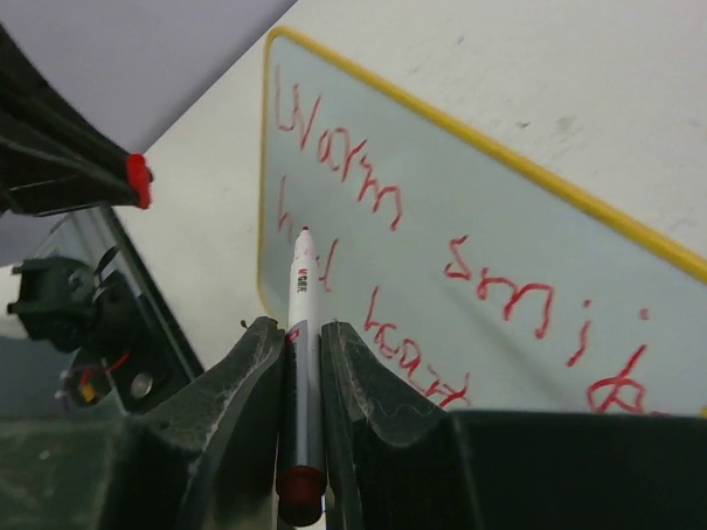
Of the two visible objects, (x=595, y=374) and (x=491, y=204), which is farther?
(x=491, y=204)

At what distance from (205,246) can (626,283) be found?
1.682ft

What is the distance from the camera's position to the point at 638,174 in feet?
1.485

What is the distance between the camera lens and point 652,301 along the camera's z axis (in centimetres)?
19.6

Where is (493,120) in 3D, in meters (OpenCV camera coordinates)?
(0.144, -0.149, 0.537)

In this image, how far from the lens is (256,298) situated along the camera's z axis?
1.837 ft

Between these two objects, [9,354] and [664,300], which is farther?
[9,354]

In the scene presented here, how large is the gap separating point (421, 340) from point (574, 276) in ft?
0.395

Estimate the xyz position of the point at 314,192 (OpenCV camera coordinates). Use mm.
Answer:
(-29, -54, 379)

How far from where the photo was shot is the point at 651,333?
20.0cm

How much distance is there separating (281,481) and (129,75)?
75.4cm

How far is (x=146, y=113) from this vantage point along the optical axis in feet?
2.477

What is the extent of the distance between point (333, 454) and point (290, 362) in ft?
0.130

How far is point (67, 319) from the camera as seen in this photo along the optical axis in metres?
0.497

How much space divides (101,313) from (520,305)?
47.3 centimetres

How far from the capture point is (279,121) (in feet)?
1.296

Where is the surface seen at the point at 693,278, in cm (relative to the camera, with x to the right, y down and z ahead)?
(11.7, 0.5, 18.3)

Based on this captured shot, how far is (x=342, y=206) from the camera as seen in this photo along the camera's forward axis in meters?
0.353

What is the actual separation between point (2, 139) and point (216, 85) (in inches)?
21.49

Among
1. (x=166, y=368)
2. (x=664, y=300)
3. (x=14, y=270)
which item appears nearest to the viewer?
(x=664, y=300)

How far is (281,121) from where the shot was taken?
393mm

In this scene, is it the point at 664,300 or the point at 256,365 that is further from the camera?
the point at 664,300

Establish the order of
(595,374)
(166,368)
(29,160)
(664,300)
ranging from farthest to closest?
(166,368), (29,160), (595,374), (664,300)
